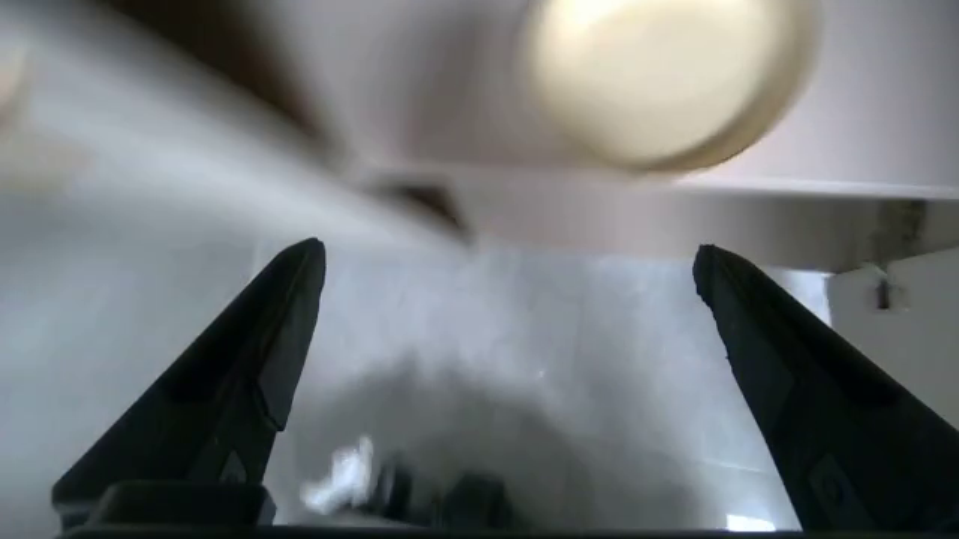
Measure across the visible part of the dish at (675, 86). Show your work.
Real size: about 14.4 cm
Edge pixels: (529, 86), (800, 86)
Size in the image = 800 - 529 = 271 px
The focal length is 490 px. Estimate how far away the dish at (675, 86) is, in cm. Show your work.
Depth = focal length * real size / size in the image = 490 * 14.4 / 271 = 26.0 cm
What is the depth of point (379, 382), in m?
0.753
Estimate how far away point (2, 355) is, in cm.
51.4
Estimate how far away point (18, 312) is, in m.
0.521
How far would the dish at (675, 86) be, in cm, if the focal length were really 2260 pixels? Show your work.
Depth = focal length * real size / size in the image = 2260 * 14.4 / 271 = 120.1 cm
